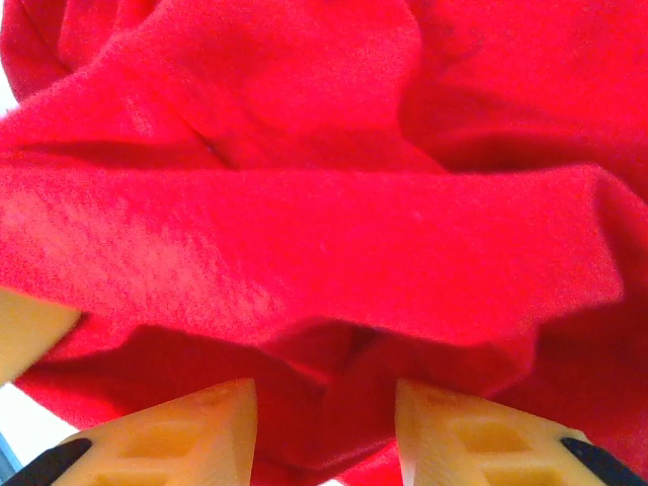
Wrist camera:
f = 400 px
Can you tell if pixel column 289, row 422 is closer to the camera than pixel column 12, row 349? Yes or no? no
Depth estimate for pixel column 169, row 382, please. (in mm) 98 mm
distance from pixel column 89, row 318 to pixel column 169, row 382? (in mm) 26 mm
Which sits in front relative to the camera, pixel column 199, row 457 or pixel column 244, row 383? pixel column 199, row 457
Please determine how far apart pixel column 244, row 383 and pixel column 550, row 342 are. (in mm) 75 mm
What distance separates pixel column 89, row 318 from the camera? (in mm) 82 mm
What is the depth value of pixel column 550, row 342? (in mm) 98 mm
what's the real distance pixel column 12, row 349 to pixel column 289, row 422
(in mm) 63 mm
